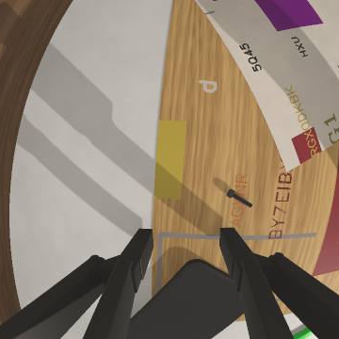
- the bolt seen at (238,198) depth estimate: 12 centimeters
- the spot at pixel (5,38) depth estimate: 18 centimeters
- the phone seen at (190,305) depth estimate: 13 centimeters
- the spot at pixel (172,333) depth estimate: 13 centimeters
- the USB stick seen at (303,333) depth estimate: 13 centimeters
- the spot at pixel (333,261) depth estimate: 13 centimeters
